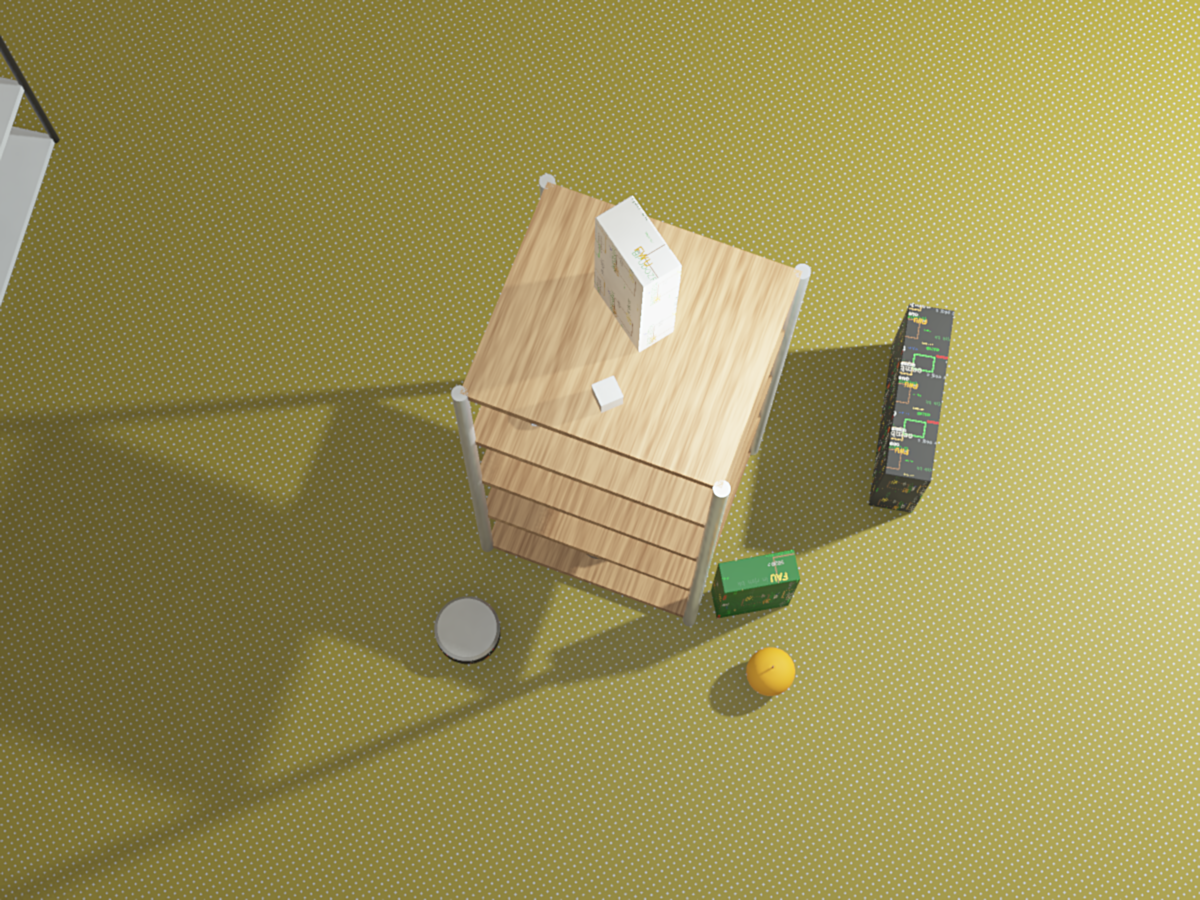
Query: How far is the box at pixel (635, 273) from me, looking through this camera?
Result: 198 centimetres
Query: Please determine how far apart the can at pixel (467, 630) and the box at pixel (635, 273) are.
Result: 86 centimetres
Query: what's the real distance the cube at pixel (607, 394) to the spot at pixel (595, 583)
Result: 68 centimetres
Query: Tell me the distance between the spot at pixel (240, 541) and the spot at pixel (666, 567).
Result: 59 centimetres
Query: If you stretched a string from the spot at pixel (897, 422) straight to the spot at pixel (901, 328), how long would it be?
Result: 16 centimetres
